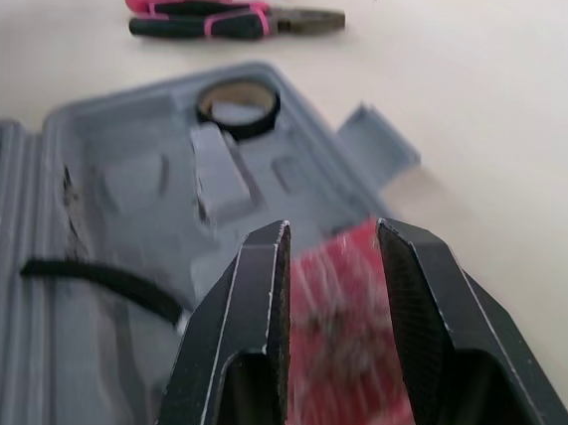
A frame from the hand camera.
In camera coordinates, the spot at (149, 207) has a depth of 6.4 inches.
The range from the camera to the spot at (485, 306) is 2.4 inches.
In camera coordinates, the spot at (234, 136) has a depth of 7.3 inches.
Measured from the camera, the spot at (27, 366) sits behind the spot at (276, 273) by 1.4 inches.
Of the spot at (396, 258) and the spot at (322, 144), the one sitting further away is the spot at (322, 144).
